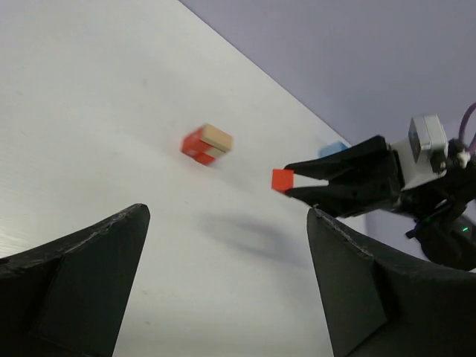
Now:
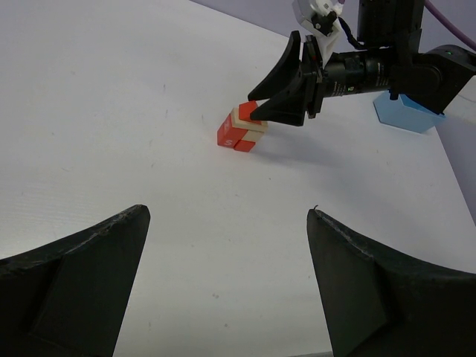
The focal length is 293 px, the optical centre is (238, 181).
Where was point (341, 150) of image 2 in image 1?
hidden
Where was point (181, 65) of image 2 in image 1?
[166, 67]
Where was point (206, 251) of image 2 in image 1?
[146, 249]
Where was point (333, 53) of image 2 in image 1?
moved
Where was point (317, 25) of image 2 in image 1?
moved
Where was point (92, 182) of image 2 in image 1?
[50, 154]
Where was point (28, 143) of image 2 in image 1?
out of view
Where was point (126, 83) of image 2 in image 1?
[108, 67]
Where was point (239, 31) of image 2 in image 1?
[225, 53]
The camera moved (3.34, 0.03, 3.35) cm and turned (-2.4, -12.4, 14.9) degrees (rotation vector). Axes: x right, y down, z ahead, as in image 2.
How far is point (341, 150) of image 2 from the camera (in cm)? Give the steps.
Same point in image 1: hidden, so can't triangulate
Estimated depth ~ 64.0 cm
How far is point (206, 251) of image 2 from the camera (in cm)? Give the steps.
Same point in image 1: (146, 249)
Lens distortion: small
With the camera's turn undone = (146, 249) rotated by (2.4, 12.4, -14.9) degrees = (230, 246)
Parallax in x = 230 - 206 = 24 px
Pixels from centre = 230 - 238 = -8 px
Depth = (focal length * move right - pixels from centre * move ahead) / parallax = (293 * 3.34 - (-8) * 3.35) / 24 = (978.62 - (-26.8)) / 24 = 1005.42 / 24 = 41.9 cm
